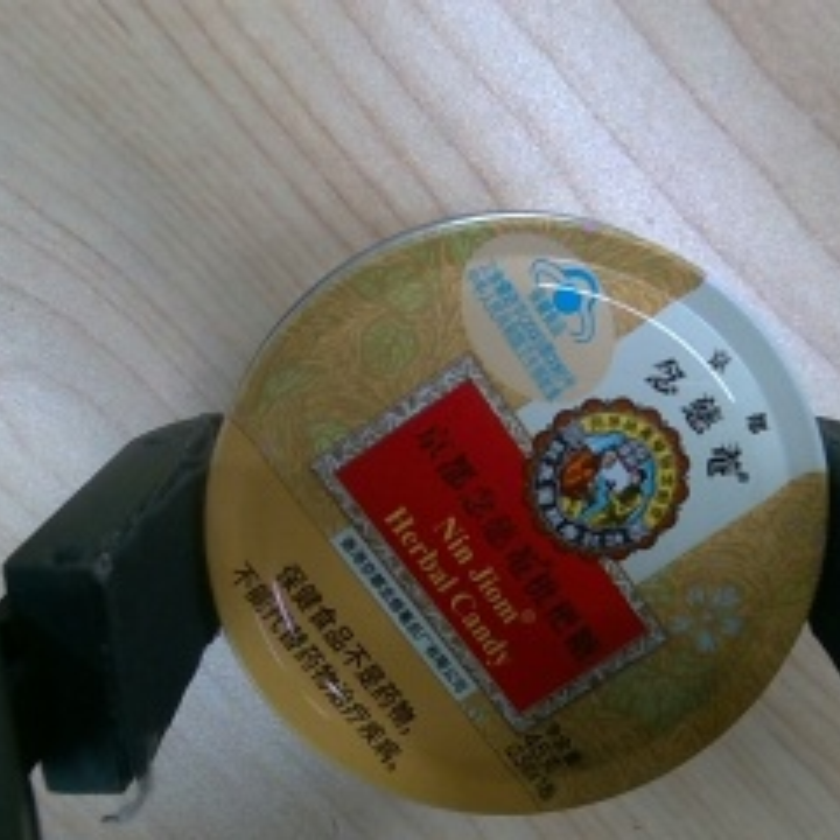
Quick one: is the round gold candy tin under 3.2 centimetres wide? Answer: No
